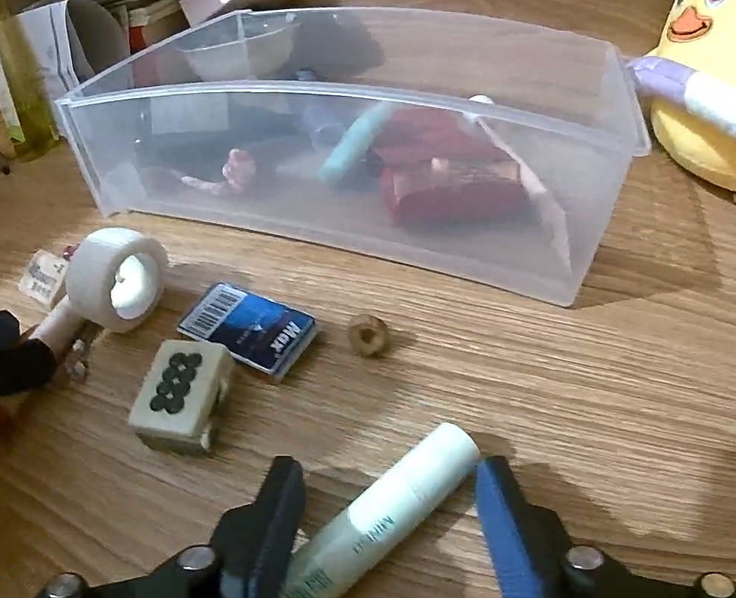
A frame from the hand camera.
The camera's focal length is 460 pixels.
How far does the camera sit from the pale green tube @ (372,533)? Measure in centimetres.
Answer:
10.0 centimetres
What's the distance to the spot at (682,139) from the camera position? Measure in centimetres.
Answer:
21.4 centimetres
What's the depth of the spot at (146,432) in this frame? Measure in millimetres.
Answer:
122 millimetres
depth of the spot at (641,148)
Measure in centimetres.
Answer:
11.0 centimetres
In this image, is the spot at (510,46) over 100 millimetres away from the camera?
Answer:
yes
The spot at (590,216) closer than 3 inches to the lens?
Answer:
no
